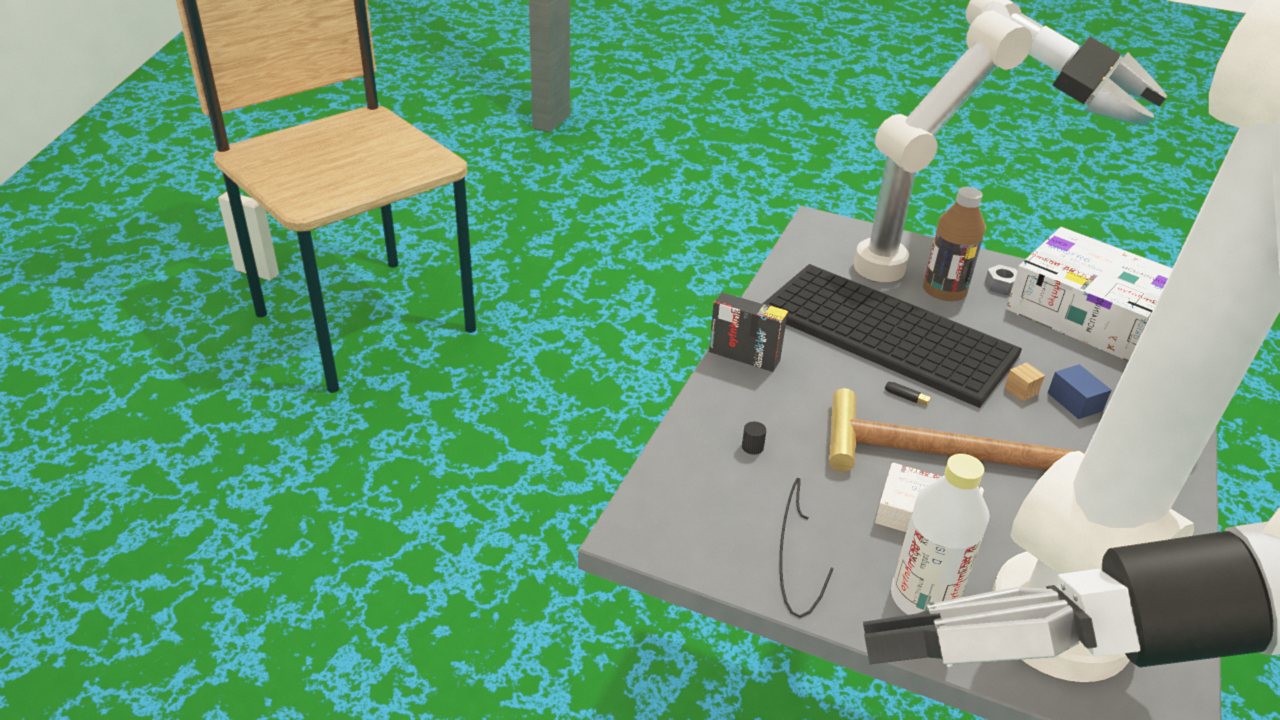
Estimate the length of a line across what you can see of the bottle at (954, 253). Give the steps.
Real size ≈ 15.3 cm
Endpoints: (943, 300), (971, 188)
Apparent size = √((971 − 943)² + (300 − 188)²) = 115 px
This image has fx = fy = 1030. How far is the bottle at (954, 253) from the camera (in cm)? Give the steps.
Depth = focal length × real size ÷ apparent size = 1030 × 15.3 ÷ 115 = 137.0 cm
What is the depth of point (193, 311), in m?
2.631
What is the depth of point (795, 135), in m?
3.567
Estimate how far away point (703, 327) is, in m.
2.657
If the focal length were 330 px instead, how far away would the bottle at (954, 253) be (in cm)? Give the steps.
Depth = focal length × real size ÷ apparent size = 330 × 15.3 ÷ 115 = 43.9 cm
